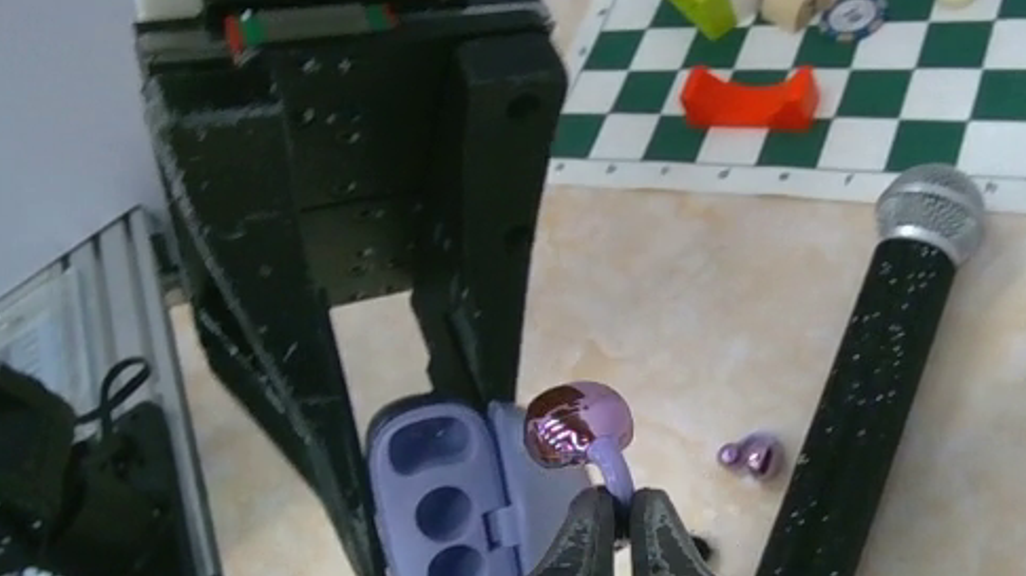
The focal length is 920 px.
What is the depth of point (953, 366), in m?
0.426
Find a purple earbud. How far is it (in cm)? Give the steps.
Location: (577, 425)
Edges: (530, 403), (624, 450)
Size in pixels = sqrt((624 - 530)**2 + (450 - 403)**2) = 105 px
Physical size ~ 1.8 cm
Distance from the camera = focal length * physical size / size in pixels = 920 * 1.8 / 105 = 15.8 cm
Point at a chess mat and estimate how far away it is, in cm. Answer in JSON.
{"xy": [856, 51], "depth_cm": 53.7}
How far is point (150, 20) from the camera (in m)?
0.165
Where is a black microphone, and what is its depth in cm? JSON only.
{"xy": [862, 408], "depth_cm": 39.0}
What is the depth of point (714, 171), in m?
0.531
